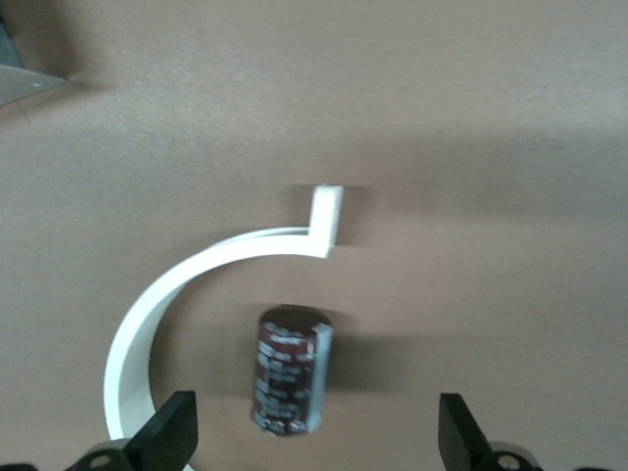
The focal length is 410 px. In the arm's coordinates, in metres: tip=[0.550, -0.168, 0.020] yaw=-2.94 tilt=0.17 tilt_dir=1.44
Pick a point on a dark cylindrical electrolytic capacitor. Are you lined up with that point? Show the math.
Dark cylindrical electrolytic capacitor: pixel (289, 370)
Where the gripper would land: (318, 410)
Error right in the picture ≈ -0.010 m
Error up in the picture ≈ 0.021 m
Picture right, in the arm's axes = (cos(yaw), sin(yaw)) = (cos(-2.94), sin(-2.94)) = (-0.980, -0.200)
Picture up, in the arm's axes = (-sin(yaw), cos(yaw)) = (0.200, -0.980)
Move = error right · picture right + error up · picture up = -0.010 · (-0.980, -0.200) + 0.021 · (0.200, -0.980) = (0.014, -0.019) m
New position = tip + move = (0.550, -0.168) + (0.014, -0.019) = (0.564, -0.187) m
Length of the move = √(0.014² + (-0.019)²) = 0.024 m
Lined up (within 0.02 m)? 0.024 ≥ 0.02, so no
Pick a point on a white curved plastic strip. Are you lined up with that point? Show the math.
White curved plastic strip: pixel (138, 319)
Where the gripper would land: (318, 410)
Error right in the picture ≈ -0.069 m
Error up in the picture ≈ 0.040 m
Picture right, in the arm's axes = (cos(yaw), sin(yaw)) = (cos(-2.94), sin(-2.94)) = (-0.980, -0.200)
Picture up, in the arm's axes = (-sin(yaw), cos(yaw)) = (0.200, -0.980)
Move = error right · picture right + error up · picture up = -0.069 · (-0.980, -0.200) + 0.040 · (0.200, -0.980) = (0.076, -0.025) m
New position = tip + move = (0.550, -0.168) + (0.076, -0.025) = (0.626, -0.193) m
Length of the move = √(0.076² + (-0.025)²) = 0.080 m
Lined up (within 0.02 m)? 0.080 ≥ 0.02, so no
